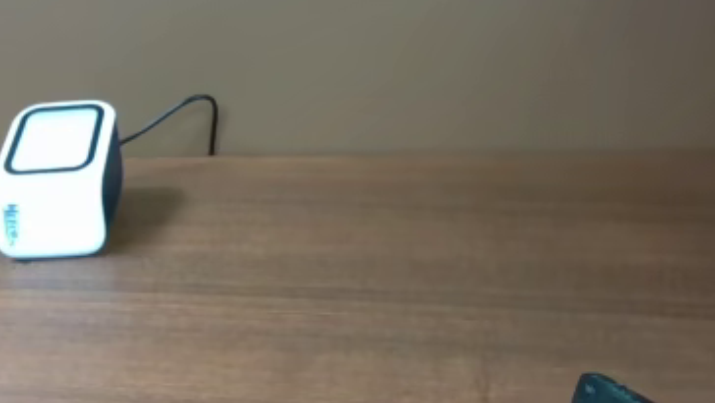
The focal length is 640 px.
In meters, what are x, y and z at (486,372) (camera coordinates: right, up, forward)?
(0.069, -0.094, 0.371)

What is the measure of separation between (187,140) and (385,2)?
0.234 meters

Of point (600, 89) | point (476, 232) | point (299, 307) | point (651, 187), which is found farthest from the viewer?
point (600, 89)

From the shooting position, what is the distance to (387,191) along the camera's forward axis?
564mm

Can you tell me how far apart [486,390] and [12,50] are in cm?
51.8

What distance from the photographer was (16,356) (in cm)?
36.9

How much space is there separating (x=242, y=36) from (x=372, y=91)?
0.431 feet

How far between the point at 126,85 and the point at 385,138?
10.16 inches

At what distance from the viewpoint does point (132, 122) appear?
612 millimetres

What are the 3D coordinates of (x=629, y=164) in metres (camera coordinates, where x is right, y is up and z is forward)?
(0.240, 0.035, 0.611)

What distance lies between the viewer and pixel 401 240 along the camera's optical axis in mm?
492

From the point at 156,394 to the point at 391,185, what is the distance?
291mm

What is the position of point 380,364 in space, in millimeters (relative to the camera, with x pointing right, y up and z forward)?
(11, -93, 374)

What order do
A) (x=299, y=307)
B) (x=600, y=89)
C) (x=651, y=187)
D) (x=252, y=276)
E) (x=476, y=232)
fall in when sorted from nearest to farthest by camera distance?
(x=299, y=307) → (x=252, y=276) → (x=476, y=232) → (x=651, y=187) → (x=600, y=89)

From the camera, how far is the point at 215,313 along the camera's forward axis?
1.347ft

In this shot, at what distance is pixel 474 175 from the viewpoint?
1.926ft

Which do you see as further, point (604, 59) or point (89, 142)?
point (604, 59)

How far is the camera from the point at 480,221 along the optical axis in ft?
1.705

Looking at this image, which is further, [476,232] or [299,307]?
[476,232]

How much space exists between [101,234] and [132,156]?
7.36 inches

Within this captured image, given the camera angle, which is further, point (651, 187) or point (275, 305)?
point (651, 187)

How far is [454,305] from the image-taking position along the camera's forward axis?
42.2 cm

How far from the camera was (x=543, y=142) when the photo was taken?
0.632 m
